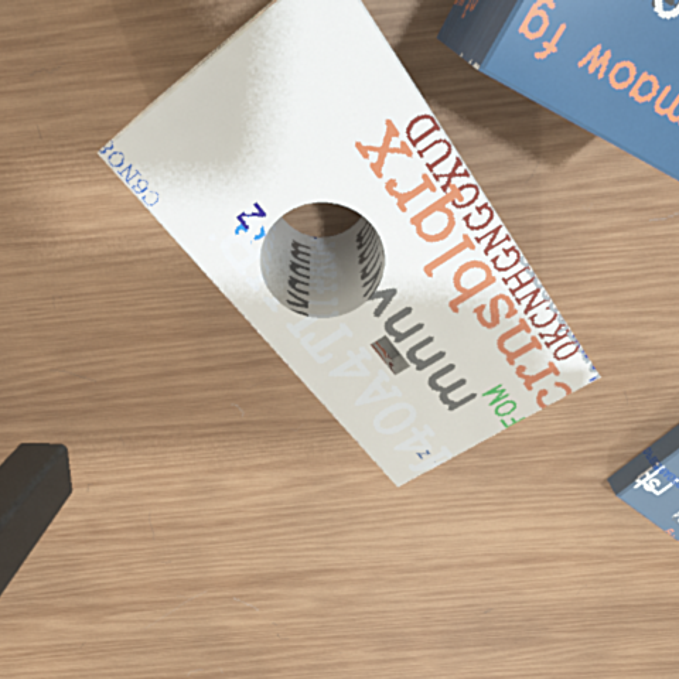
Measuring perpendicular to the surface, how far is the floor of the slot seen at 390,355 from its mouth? 7mm
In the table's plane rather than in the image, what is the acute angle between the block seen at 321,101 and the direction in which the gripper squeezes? 53 degrees
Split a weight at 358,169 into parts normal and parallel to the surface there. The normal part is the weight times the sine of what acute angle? 90 degrees
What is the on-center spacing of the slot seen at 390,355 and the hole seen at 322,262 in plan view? 28mm
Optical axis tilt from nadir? 30 degrees
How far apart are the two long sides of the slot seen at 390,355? 4mm
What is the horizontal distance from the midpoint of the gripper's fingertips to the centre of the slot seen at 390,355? 6mm
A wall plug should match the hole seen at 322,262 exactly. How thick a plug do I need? 27mm
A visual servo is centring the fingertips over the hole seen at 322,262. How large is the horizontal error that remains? 22mm
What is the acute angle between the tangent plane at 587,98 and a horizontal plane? 0 degrees
